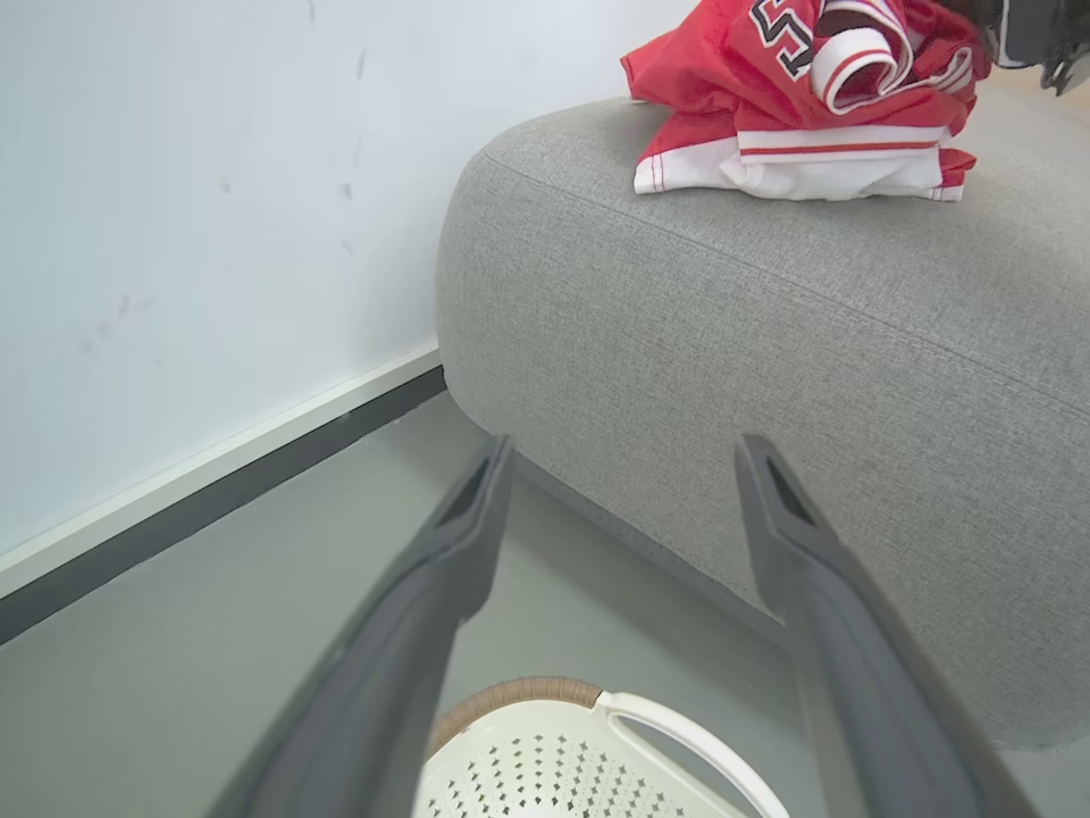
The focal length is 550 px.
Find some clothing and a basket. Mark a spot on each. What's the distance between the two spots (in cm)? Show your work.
Clothing: pixel (814, 89), depth ≈ 25.5 cm
Basket: pixel (536, 753), depth ≈ 31.7 cm
Offset in the image plane ≈ 38.0 cm
Depth offset = 31.7 - 25.5 = 6.2 cm
Distance = √(offset in the image plane² + depth offset²) = √(38.0² + 6.2²) = 38.5 cm
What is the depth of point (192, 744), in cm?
35.6
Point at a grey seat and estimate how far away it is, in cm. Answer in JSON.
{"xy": [980, 350], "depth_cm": 26.8}
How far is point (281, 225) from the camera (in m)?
0.424
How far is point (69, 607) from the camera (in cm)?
40.4
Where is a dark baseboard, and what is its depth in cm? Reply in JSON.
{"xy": [198, 507], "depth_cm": 46.2}
